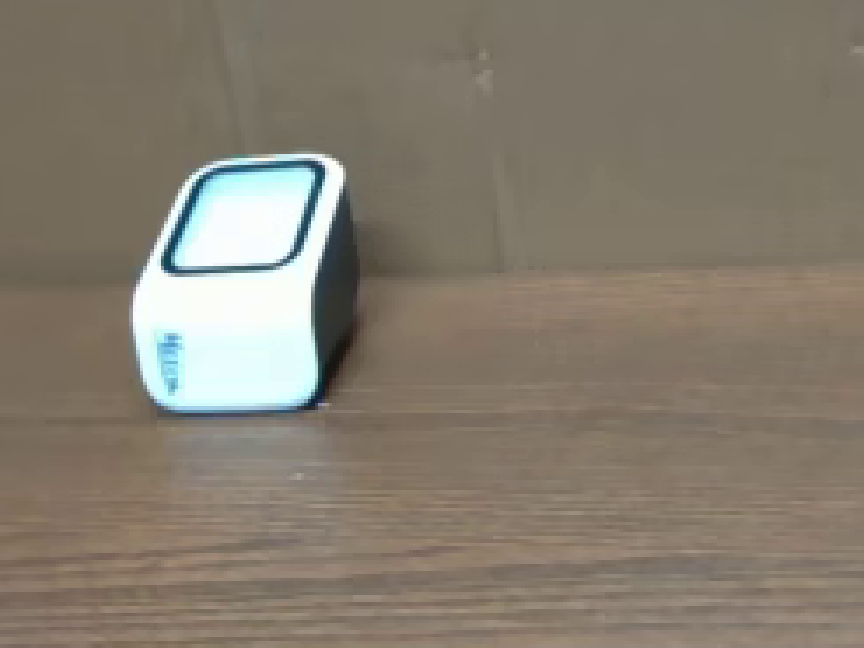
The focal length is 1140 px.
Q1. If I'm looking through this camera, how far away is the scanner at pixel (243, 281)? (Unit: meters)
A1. The depth is 0.525 meters.

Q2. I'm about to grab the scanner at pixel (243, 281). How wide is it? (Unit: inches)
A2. Maybe 4.3 inches.

